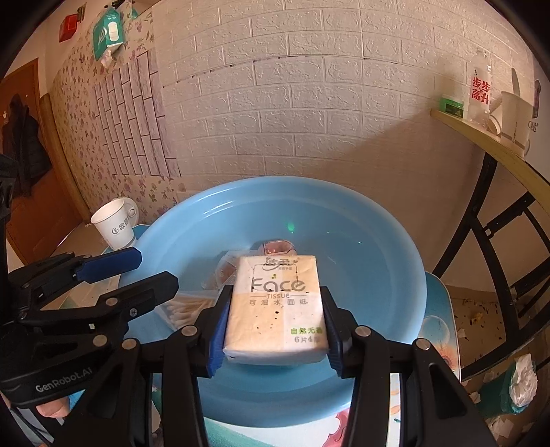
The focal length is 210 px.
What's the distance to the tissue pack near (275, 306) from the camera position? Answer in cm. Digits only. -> 9.8
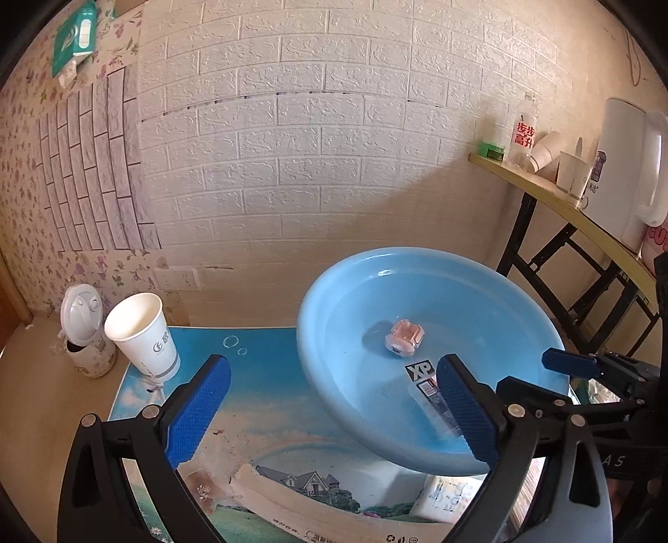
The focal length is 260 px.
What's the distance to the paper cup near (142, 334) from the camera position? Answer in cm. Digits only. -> 18.4
